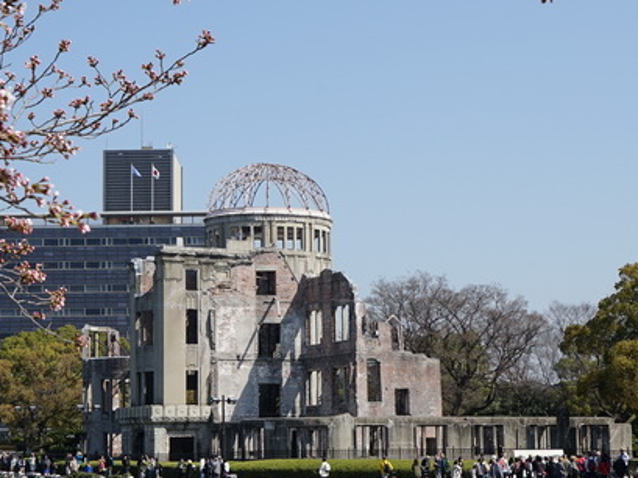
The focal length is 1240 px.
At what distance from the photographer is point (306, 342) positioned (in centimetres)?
7525

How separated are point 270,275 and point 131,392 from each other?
36.7ft

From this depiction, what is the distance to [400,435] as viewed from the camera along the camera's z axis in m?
62.7

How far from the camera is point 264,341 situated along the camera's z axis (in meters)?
75.9

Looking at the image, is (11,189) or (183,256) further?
(183,256)

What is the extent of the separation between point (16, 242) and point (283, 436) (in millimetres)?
55169

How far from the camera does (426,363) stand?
71.1 metres

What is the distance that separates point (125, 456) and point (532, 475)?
30.1 m

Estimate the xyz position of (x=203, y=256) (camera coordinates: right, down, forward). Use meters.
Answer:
(-7.08, 1.10, 75.43)

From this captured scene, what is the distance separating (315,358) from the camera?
73414 millimetres

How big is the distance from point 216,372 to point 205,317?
131 inches

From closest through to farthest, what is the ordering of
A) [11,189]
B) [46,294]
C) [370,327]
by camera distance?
[11,189]
[46,294]
[370,327]

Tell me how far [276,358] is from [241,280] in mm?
5256

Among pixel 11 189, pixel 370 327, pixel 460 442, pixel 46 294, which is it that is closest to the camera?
pixel 11 189

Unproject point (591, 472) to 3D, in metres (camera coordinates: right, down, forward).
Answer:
(9.86, 8.46, 45.61)

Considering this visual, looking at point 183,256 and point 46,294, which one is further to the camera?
point 183,256

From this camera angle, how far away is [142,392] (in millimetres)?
74693

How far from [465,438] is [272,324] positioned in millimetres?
17615

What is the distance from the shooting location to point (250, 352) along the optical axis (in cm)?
7506

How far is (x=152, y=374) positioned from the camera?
2928 inches

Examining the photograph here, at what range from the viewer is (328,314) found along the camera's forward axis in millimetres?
72286

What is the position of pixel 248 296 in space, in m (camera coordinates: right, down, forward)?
(-4.32, 3.49, 75.63)
